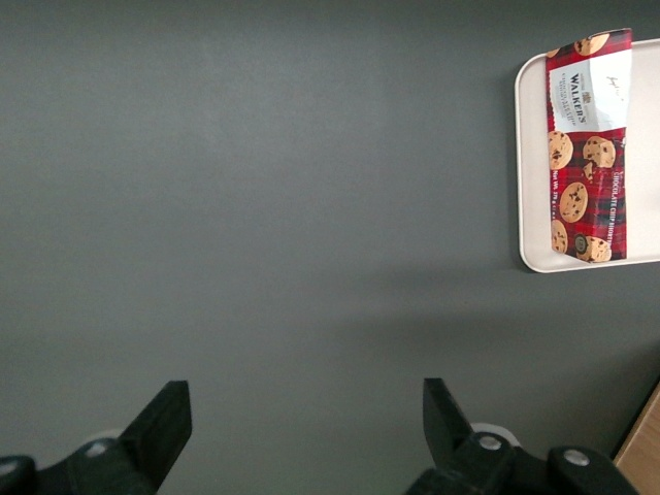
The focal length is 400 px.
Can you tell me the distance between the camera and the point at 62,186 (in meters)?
0.53

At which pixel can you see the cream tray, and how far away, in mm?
(528, 154), 502 mm

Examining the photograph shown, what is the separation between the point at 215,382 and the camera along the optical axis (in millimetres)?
574

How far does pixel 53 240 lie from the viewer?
21.34 inches

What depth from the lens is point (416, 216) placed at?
0.52 meters

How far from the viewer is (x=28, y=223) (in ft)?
1.77

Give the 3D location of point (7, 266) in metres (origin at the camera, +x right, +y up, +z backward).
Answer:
(-0.451, -0.019, -0.551)

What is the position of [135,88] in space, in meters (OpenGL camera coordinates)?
(-0.249, 0.208, -0.501)

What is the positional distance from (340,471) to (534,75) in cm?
60.2

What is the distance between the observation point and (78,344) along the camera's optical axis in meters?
0.57

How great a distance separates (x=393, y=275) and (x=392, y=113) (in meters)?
0.21

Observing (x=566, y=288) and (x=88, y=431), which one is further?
(x=88, y=431)

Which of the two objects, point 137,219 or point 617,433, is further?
point 617,433

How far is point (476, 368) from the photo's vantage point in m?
0.56

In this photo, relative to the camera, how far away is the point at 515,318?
544 millimetres

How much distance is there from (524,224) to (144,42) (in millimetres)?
531

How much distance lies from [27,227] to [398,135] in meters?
0.51

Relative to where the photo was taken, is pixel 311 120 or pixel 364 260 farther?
pixel 364 260
